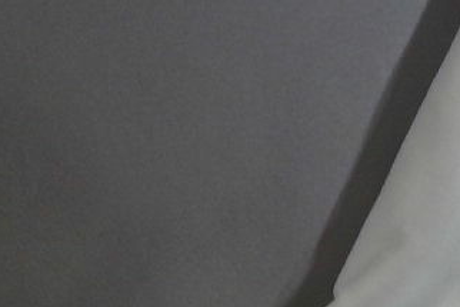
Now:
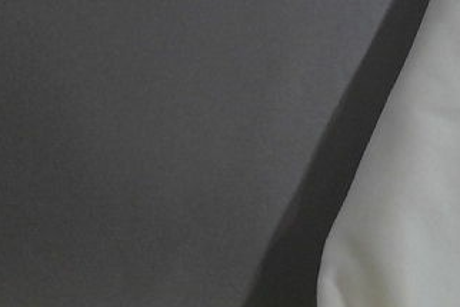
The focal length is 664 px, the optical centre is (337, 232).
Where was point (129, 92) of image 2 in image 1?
[151, 83]
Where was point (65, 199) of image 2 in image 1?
[81, 205]
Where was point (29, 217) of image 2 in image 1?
[41, 227]
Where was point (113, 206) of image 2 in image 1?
[135, 212]
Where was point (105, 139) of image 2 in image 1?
[124, 137]
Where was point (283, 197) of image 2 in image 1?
[321, 199]
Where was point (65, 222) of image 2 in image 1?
[81, 231]
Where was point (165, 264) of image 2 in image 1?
[192, 277]
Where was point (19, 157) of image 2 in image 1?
[29, 159]
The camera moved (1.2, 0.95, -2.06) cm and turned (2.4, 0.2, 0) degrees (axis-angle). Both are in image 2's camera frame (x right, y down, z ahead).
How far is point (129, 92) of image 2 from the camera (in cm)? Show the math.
Same point in image 1: (151, 83)
Lens distortion: small
Corrected for the turn = (151, 83) rotated by (-2.4, -0.2, 0) degrees = (150, 112)
Disparity in x = 150 − 129 = 21 px
Pixels from centre = 150 − 337 = -187 px
Depth = (focal length × move right − pixels from centre × move ahead) ÷ disparity = (664 × 1.2 − (-187) × (-2.06)) ÷ 21 = (796.8 − 385.22) ÷ 21 = 411.58 ÷ 21 = 19.6 cm
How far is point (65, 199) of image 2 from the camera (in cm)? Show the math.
Same point in image 1: (81, 205)
Lens distortion: small
Corrected for the turn = (81, 205) rotated by (-2.4, -0.2, 0) degrees = (79, 233)
Disparity in y = 233 − 199 = 34 px
Pixels from centre = 233 − 232 = 1 px
Depth = (focal length × move down − pixels from centre × move ahead) ÷ disparity = (664 × 0.95 − 1 × (-2.06)) ÷ 34 = (630.8 − (-2.06)) ÷ 34 = 632.86 ÷ 34 = 18.6 cm
